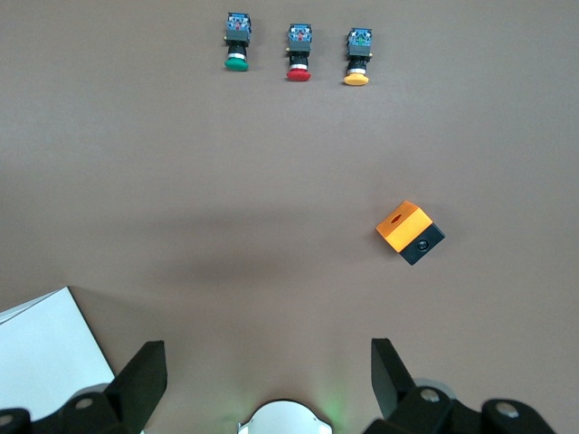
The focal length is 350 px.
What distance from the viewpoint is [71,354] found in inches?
23.99

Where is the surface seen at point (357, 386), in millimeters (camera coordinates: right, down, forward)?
(132, 336, 695)

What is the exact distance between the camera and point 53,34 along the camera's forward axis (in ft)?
1.90

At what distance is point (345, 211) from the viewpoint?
0.62m

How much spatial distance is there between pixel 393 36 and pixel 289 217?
13.58 inches

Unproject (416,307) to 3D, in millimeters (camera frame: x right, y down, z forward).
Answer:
(235, 168, 655)

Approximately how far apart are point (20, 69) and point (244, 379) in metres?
0.69

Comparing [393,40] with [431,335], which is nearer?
[393,40]

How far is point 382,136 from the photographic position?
594 millimetres

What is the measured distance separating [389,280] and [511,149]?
0.31m

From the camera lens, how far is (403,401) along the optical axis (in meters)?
0.11

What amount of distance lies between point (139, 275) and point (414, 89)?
594mm

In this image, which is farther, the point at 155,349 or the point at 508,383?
the point at 508,383

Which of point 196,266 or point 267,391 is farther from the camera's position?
point 267,391

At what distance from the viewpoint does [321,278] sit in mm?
649

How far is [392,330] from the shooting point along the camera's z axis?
66.7 centimetres

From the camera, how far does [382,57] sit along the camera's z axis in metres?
0.57

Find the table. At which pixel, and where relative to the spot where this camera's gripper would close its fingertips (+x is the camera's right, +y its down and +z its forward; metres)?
(270, 380), offset (-0.032, 0.265, 0.534)
